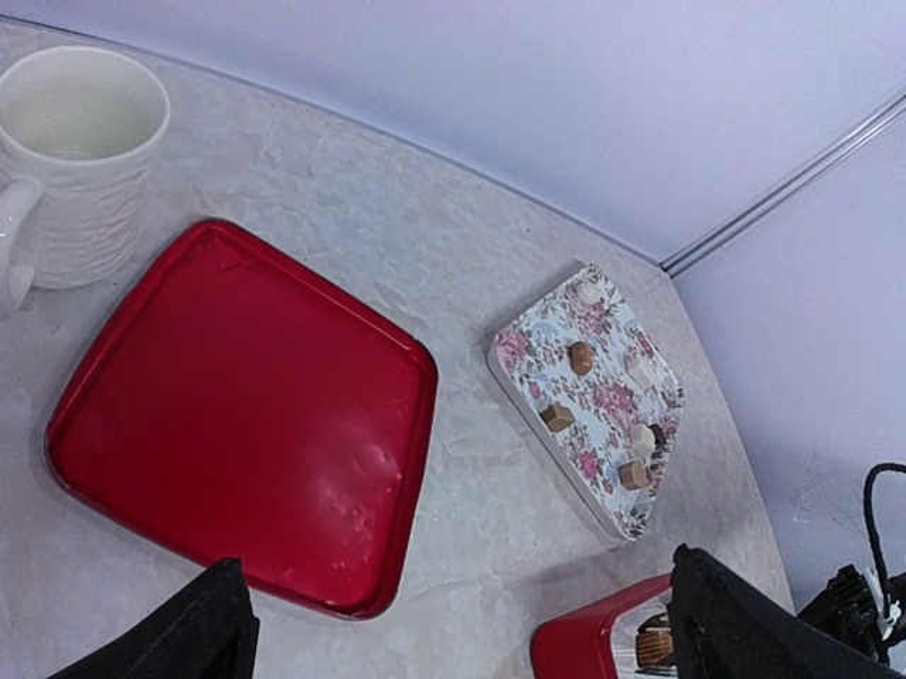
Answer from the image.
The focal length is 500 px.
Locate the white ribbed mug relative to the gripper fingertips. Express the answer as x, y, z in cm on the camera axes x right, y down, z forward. (-19.7, -17.3, 9.8)
